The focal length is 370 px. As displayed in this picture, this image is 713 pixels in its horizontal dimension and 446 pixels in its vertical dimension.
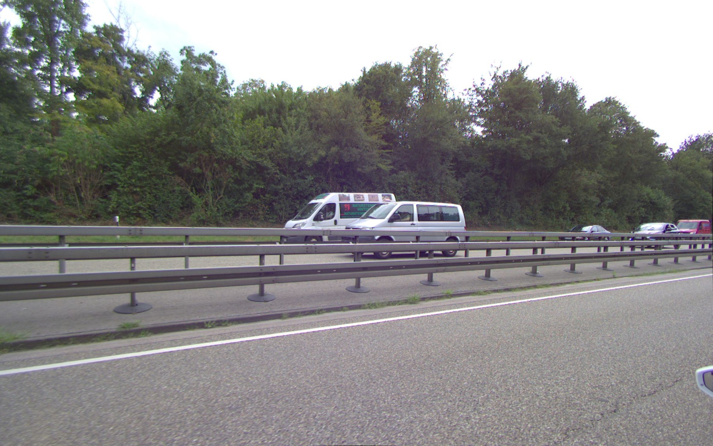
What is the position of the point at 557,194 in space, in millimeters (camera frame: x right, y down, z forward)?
(22810, -3388, 42120)

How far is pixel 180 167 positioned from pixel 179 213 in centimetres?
487

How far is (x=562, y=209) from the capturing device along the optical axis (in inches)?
1701

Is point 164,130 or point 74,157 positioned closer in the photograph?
point 74,157

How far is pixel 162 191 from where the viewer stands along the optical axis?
20.5m

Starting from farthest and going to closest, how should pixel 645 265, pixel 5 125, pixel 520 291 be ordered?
pixel 5 125 > pixel 645 265 > pixel 520 291

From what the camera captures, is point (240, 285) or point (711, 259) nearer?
point (240, 285)

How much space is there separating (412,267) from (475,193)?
97.6 feet

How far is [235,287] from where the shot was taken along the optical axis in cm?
693

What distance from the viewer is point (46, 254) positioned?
196 inches

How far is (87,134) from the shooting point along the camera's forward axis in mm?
18911

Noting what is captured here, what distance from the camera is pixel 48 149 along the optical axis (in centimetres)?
1811

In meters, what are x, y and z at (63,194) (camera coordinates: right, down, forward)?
(-15.32, -1.58, 18.95)

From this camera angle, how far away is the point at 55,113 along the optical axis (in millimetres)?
20304

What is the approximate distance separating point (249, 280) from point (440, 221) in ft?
28.5

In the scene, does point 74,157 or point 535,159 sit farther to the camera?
point 535,159

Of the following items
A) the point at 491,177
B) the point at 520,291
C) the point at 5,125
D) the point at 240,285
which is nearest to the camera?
the point at 240,285

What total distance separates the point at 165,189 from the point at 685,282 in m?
22.9

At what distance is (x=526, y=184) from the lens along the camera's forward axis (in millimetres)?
40546

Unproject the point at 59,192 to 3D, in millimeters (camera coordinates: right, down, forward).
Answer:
(-15215, -1627, 18545)

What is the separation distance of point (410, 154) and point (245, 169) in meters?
14.5

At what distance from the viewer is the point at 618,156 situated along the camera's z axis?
157 ft

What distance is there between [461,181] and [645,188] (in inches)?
1535
